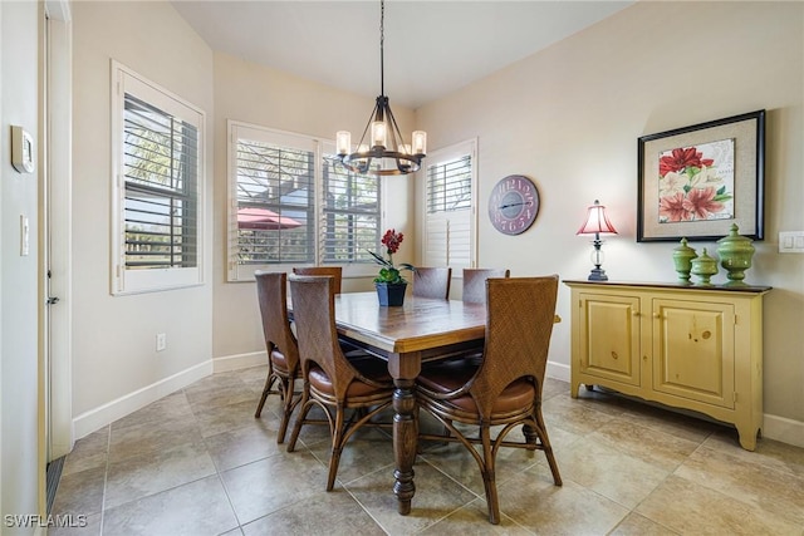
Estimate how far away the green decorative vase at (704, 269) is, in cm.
227.3
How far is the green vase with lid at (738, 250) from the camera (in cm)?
217.4
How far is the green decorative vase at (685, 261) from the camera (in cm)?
238.3
